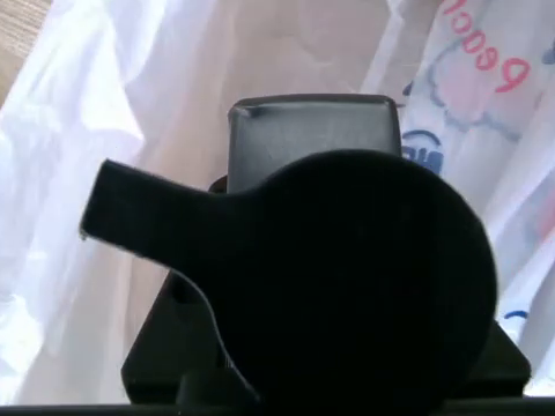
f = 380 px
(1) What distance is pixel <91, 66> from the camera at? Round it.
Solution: 24 cm
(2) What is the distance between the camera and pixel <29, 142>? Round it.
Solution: 24 cm
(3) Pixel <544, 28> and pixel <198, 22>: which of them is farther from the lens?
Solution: pixel <198, 22>
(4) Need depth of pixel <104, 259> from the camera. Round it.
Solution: 22 cm
